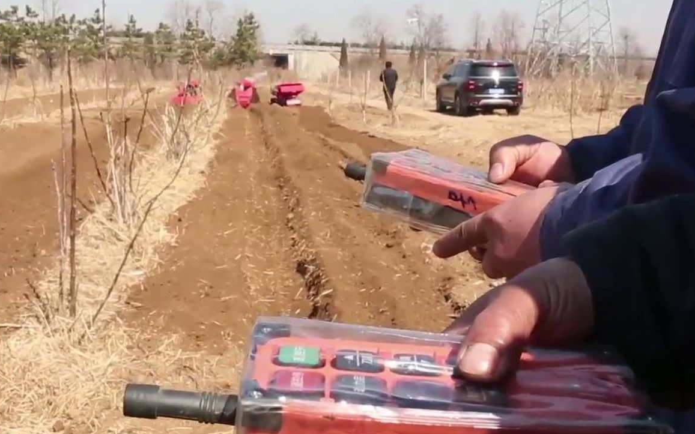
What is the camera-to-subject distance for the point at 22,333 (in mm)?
5104

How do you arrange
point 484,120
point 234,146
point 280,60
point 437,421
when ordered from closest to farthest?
point 437,421 → point 234,146 → point 484,120 → point 280,60

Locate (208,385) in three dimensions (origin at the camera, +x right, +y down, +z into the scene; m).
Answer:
(-0.75, 0.91, 4.81)

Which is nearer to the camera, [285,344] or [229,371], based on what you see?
[285,344]

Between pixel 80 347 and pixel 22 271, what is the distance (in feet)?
5.90

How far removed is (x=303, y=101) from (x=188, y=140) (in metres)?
21.7

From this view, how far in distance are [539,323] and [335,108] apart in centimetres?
2763

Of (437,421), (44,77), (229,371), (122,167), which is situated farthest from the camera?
(44,77)

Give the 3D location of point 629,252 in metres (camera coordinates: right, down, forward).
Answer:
(0.29, 0.04, 0.90)

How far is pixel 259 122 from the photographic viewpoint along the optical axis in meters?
22.0

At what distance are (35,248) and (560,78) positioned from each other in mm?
25985

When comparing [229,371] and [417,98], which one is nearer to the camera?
[229,371]

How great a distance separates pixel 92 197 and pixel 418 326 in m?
4.73

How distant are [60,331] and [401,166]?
381 cm

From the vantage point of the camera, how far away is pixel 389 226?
8198mm

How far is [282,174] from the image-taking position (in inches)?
472

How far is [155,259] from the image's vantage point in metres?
7.15

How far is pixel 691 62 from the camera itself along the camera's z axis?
40.9 inches

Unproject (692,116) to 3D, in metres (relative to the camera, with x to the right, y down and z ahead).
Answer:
(0.36, -0.11, 0.94)

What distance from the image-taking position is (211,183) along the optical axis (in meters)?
11.1

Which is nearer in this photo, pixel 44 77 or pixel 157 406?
pixel 157 406

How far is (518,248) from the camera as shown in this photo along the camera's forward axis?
4.25 feet

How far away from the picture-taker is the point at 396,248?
7.45 meters
